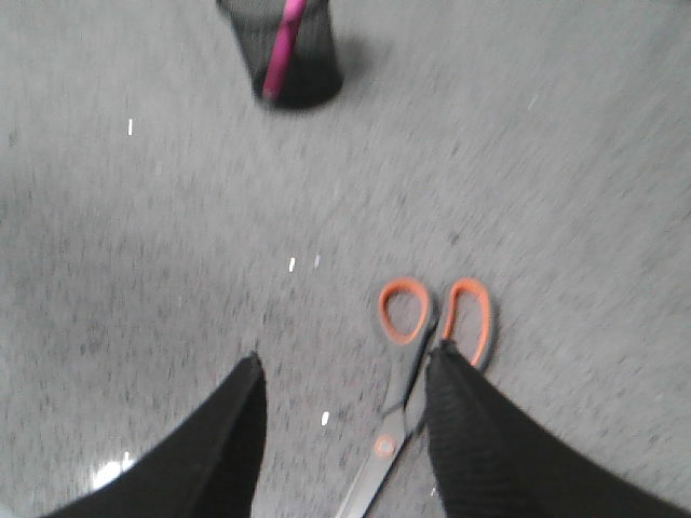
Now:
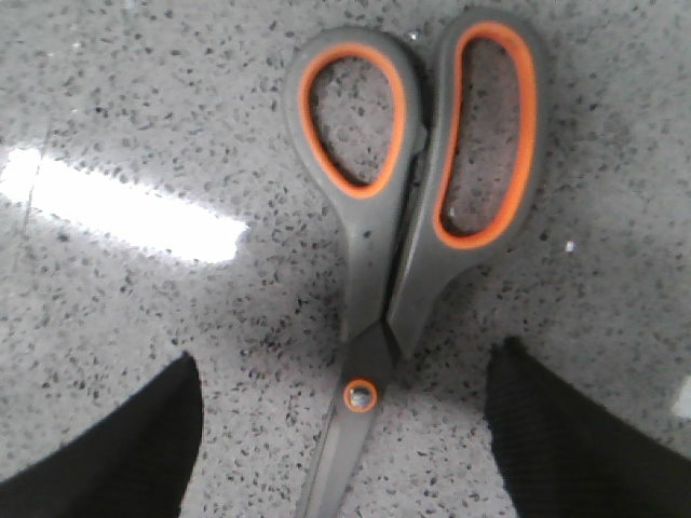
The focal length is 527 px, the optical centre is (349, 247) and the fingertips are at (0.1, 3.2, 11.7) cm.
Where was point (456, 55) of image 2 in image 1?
[452, 291]
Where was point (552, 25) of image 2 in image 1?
[500, 290]
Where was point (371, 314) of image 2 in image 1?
[396, 399]
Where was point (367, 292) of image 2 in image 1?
[396, 389]
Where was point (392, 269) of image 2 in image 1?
[412, 381]
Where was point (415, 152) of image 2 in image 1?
[430, 328]
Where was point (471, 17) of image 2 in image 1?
[460, 280]
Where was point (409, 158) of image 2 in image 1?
[426, 327]
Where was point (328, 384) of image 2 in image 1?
[369, 445]
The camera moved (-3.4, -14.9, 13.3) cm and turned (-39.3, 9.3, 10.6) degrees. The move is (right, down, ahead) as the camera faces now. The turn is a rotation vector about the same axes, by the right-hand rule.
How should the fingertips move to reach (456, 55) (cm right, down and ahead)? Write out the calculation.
In image 1: (452, 291)
Lens distortion: small
With the camera's turn undone = (452, 291) rotated by (39.3, -9.3, -10.6) degrees = (343, -128)
Shift in y = -128 - 55 = -183 px
Pixels from centre = -128 - 247 = -375 px
Depth = (focal length * move down - pixels from centre * move ahead) / shift = (527 * (-14.9) - (-375) * 13.3) / (-183) = (-7852.3 - (-4987.5)) / (-183) = -2864.8 / (-183) = 15.7 cm
Right of the camera = (x - centre x) * depth / focal length = (456 - 349) * 15.7 / 527 = 3.2 cm
Down from the camera = (y - centre y) * depth / focal length = (55 - 247) * 15.7 / 527 = -5.7 cm
Offset = (right, down, depth) - fingertips = (3.2, -5.7, 15.7) - (0.1, 3.2, 11.7) = (3.1, -8.9, 4.0) cm
Is that point where the fingertips would close? no
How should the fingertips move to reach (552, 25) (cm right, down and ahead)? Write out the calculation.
In image 1: (500, 290)
Lens distortion: small
With the camera's turn undone = (500, 290) rotated by (39.3, -9.3, -10.6) degrees = (398, -138)
Shift in y = -138 - 25 = -163 px
Pixels from centre = -138 - 247 = -385 px
Depth = (focal length * move down - pixels from centre * move ahead) / shift = (527 * (-14.9) - (-385) * 13.3) / (-163) = (-7852.3 - (-5120.5)) / (-163) = -2731.8 / (-163) = 16.8 cm
Right of the camera = (x - centre x) * depth / focal length = (552 - 349) * 16.8 / 527 = 6.5 cm
Down from the camera = (y - centre y) * depth / focal length = (25 - 247) * 16.8 / 527 = -7.1 cm
Offset = (right, down, depth) - fingertips = (6.5, -7.1, 16.8) - (0.1, 3.2, 11.7) = (6.4, -10.3, 5.1) cm
Is that point where the fingertips would close? no
